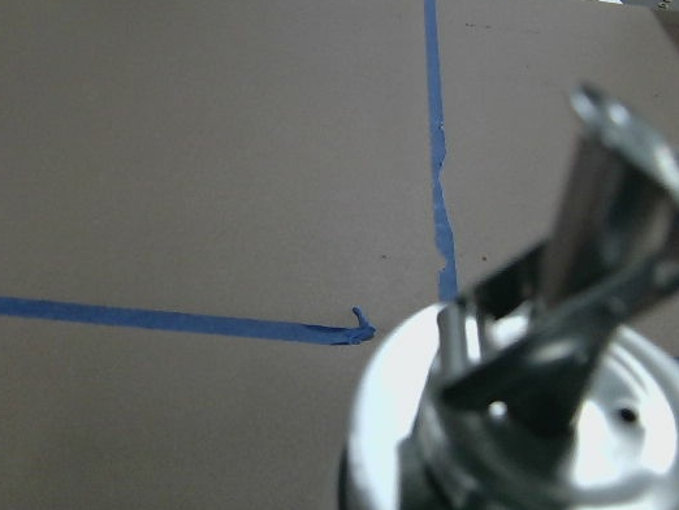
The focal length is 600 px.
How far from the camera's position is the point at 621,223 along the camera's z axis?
133 mm

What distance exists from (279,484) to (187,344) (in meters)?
0.076

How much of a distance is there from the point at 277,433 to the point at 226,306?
0.069m

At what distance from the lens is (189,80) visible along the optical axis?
1.347ft

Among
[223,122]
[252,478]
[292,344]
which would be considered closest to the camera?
[252,478]

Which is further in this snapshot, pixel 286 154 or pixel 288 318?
pixel 286 154

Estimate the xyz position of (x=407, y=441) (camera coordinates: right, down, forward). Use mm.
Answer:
(19, 51, 166)

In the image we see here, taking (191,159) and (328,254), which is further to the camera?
(191,159)

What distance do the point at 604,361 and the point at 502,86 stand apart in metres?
0.325

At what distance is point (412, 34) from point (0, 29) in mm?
306

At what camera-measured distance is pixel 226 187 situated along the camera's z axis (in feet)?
1.124

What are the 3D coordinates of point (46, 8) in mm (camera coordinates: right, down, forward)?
(-222, -187, 457)

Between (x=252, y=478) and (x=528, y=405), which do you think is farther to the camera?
(x=252, y=478)

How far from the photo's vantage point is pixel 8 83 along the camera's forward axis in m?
0.390

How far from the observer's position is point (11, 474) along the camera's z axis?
232 millimetres

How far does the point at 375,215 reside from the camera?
1.109 ft

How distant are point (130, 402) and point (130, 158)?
15.7cm

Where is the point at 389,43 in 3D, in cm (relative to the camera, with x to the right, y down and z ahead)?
(3.9, -16.6, 46.5)

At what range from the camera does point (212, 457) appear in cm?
24.1

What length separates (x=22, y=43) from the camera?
1.385 feet

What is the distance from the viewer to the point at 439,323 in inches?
7.02

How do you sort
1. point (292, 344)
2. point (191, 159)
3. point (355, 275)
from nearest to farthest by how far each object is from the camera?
point (292, 344)
point (355, 275)
point (191, 159)

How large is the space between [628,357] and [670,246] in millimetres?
51
